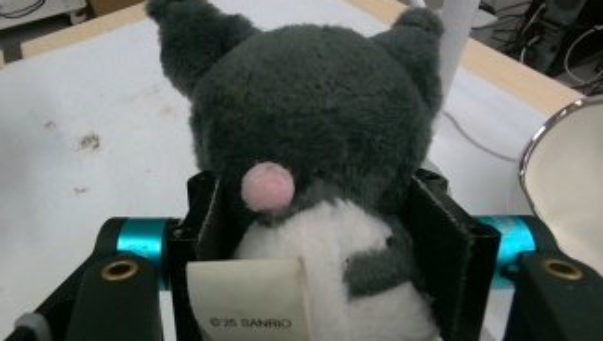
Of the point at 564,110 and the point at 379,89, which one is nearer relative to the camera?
the point at 379,89

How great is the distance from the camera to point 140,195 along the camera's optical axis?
298 mm

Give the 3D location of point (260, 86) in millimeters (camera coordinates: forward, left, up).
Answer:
(72, 7, 15)

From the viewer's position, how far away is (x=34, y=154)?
1.078ft

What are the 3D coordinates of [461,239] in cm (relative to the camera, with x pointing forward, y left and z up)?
(7.2, -2.8, -1.2)

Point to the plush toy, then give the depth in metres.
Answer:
(314, 175), 0.069 metres

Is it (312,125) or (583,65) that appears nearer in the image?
(312,125)

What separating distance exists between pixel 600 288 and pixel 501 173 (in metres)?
0.26

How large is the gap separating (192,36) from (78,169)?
274 mm

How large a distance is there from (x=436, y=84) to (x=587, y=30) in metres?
1.58

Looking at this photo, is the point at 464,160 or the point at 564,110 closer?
the point at 564,110

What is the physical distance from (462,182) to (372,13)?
269 millimetres

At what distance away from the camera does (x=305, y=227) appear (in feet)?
0.21

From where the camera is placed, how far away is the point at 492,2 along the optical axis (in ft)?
5.88

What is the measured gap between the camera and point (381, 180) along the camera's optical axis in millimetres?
73

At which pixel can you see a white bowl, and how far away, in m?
(602, 184), 0.259 m

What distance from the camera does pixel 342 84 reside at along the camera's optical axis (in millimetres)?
73

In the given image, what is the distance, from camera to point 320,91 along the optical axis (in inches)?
2.80

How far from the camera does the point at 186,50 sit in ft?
0.30
